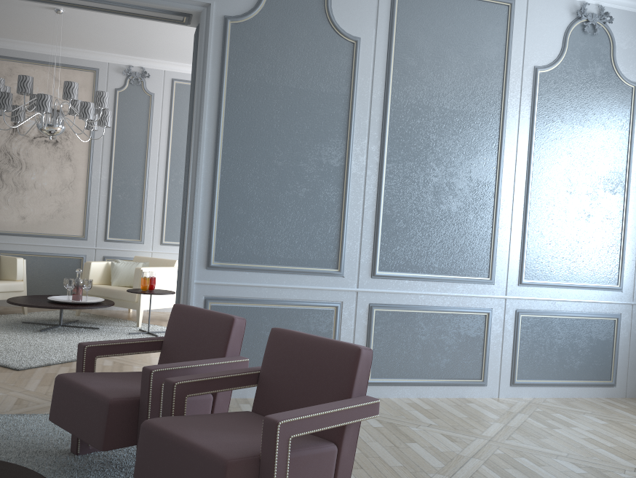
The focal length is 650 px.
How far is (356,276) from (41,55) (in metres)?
4.75

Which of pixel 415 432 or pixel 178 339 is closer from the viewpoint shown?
pixel 178 339

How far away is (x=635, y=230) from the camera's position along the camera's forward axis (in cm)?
447

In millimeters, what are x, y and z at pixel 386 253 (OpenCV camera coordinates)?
(424, 92, 3976)

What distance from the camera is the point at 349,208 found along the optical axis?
390cm

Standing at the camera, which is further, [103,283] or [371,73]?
[103,283]

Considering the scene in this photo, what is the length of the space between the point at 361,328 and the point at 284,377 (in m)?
1.71

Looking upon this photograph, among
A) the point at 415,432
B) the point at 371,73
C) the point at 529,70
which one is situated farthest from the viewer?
the point at 529,70

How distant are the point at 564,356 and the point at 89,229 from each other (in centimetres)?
496

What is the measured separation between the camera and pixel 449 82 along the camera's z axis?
406cm

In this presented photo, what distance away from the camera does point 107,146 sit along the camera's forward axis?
22.9 ft

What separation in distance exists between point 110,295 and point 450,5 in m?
4.02

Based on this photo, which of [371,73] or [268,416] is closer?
[268,416]

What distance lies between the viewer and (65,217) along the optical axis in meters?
6.88

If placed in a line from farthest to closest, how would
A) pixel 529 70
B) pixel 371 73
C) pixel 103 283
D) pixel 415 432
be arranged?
1. pixel 103 283
2. pixel 529 70
3. pixel 371 73
4. pixel 415 432

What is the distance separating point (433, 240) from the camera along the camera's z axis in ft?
13.3

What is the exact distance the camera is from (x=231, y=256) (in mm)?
3721

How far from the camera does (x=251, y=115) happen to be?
373cm

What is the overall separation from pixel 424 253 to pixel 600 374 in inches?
61.9

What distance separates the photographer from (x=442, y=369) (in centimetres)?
410

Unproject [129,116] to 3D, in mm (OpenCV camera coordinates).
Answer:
(-2045, -1325, 7035)

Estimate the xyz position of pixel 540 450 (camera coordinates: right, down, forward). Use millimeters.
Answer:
(1094, 1040, 3166)

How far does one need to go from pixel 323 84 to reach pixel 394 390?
192 cm
